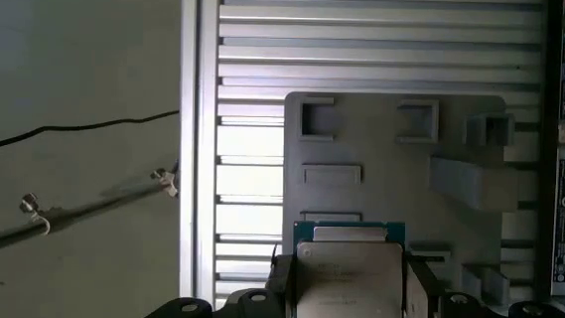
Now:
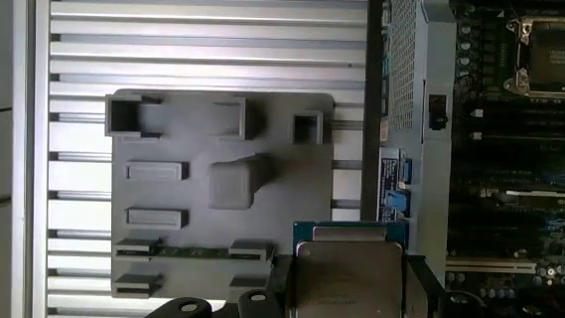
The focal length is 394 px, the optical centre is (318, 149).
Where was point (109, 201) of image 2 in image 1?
[279, 205]
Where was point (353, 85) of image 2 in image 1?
[522, 87]
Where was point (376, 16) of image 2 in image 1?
[556, 18]
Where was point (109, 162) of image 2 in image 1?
[280, 166]
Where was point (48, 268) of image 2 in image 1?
[215, 273]
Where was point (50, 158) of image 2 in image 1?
[217, 162]
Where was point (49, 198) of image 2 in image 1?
[216, 202]
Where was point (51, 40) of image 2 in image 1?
[218, 43]
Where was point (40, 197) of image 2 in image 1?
[206, 201]
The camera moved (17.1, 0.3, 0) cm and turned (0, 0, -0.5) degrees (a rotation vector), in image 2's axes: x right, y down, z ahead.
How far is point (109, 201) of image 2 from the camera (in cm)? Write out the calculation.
Match in image 1: (279, 205)
Lens distortion: small
Corrected for the turn = (279, 205) rotated by (0, 0, 0.5) degrees = (279, 205)
Shift in x = 279 - 109 = 170 px
Pixels from centre = 279 - 318 = -39 px
Depth = (focal length * move right - pixels from centre * move ahead) / shift = (394 * 17.1 - (-39) * 0) / 170 = (6737.4 - 0) / 170 = 6737.4 / 170 = 39.6 cm
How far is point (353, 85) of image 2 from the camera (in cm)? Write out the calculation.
Match in image 1: (522, 87)
Lens distortion: small
Corrected for the turn = (522, 87) rotated by (0, 0, 0.5) degrees = (523, 89)
Shift in x = 523 - 353 = 170 px
Pixels from centre = 523 - 318 = 205 px
Depth = (focal length * move right - pixels from centre * move ahead) / shift = (394 * 17.1 - 205 * 0) / 170 = (6737.4 - 0) / 170 = 6737.4 / 170 = 39.6 cm
